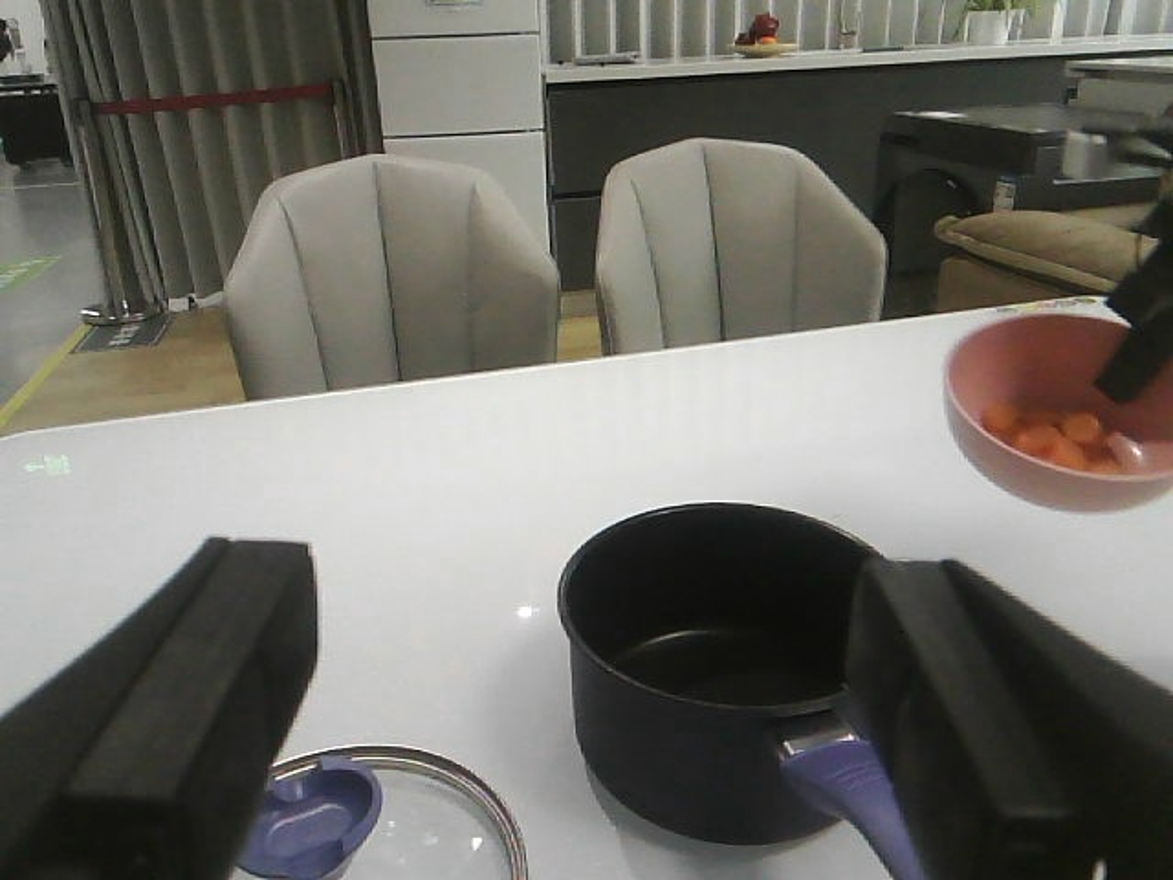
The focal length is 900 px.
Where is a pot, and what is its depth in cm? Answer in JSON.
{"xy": [706, 613], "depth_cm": 52.5}
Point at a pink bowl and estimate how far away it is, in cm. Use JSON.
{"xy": [1040, 362], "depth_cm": 52.0}
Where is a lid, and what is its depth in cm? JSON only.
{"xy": [437, 824], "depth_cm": 42.4}
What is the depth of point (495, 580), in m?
0.601
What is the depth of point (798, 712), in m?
0.358
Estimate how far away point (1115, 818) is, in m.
0.079
